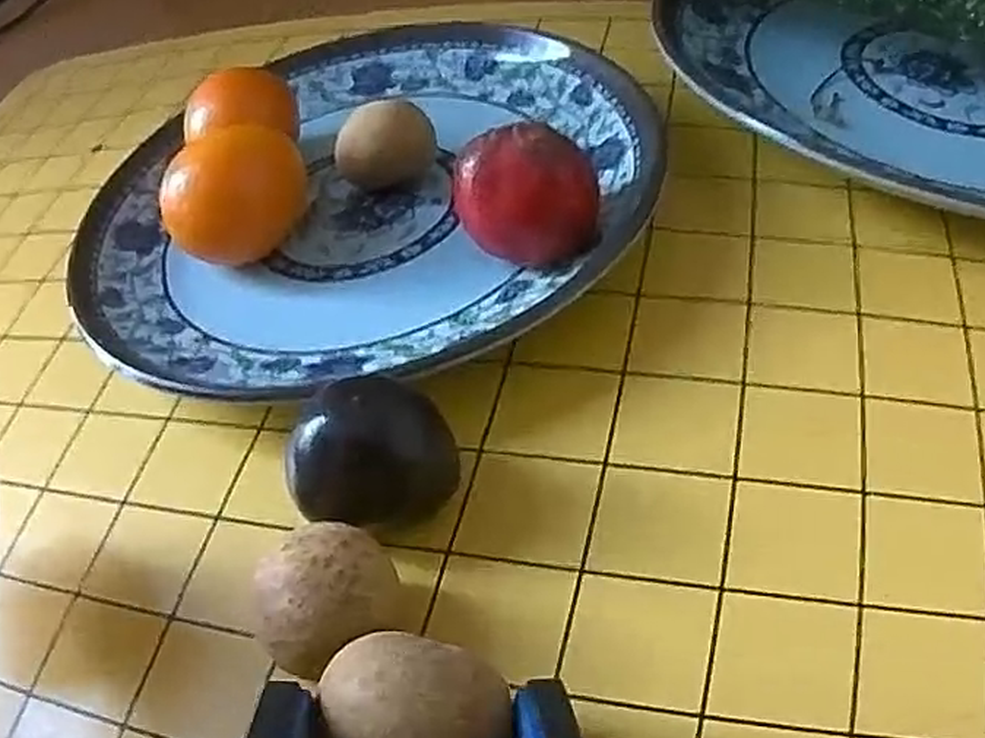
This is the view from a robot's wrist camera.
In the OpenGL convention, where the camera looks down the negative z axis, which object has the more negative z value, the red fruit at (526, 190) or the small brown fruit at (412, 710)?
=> The red fruit.
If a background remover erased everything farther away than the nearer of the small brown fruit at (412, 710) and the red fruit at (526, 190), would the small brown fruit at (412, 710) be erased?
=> No.
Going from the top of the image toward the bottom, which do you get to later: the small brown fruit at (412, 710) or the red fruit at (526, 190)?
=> The small brown fruit.
